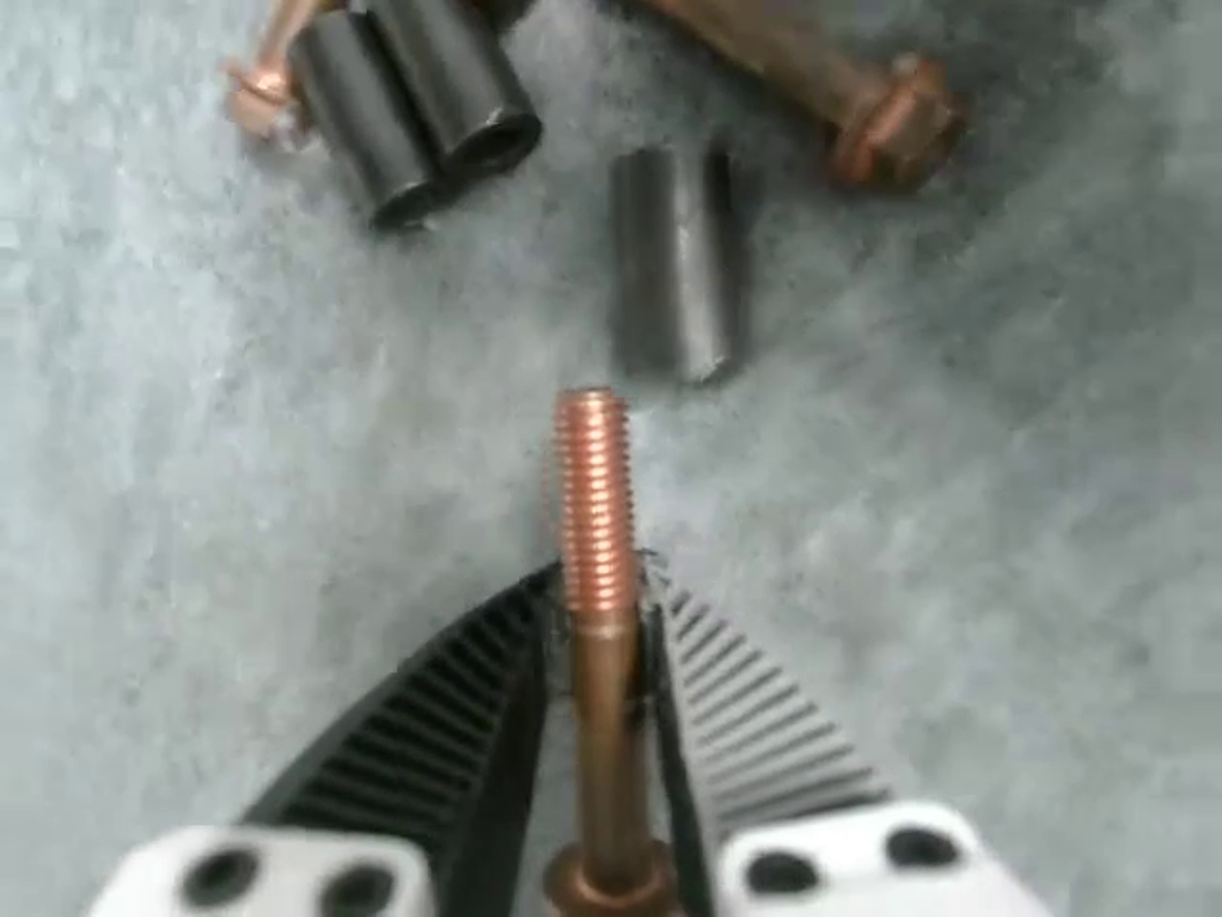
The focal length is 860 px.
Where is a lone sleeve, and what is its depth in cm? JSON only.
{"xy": [673, 264], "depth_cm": 12.2}
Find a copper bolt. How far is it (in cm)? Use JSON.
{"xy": [594, 478], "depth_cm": 11.3}
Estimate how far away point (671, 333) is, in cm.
12.3
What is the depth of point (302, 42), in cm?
14.2
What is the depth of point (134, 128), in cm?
18.5
